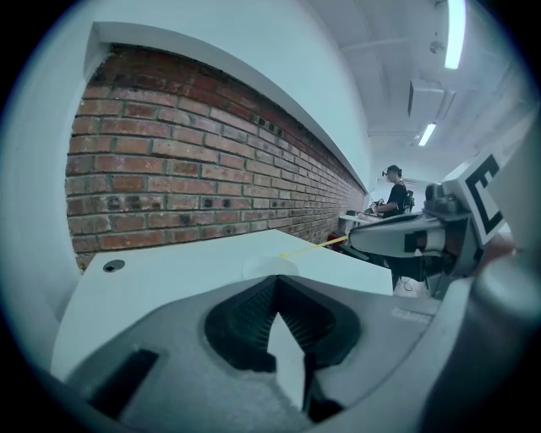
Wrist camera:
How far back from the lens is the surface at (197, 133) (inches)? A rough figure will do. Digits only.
15

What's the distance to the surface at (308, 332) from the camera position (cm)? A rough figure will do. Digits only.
7

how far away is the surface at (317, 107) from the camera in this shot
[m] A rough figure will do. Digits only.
0.62

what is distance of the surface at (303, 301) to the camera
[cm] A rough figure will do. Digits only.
7

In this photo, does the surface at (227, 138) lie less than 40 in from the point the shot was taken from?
yep

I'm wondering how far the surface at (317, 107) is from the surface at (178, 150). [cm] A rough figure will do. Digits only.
78

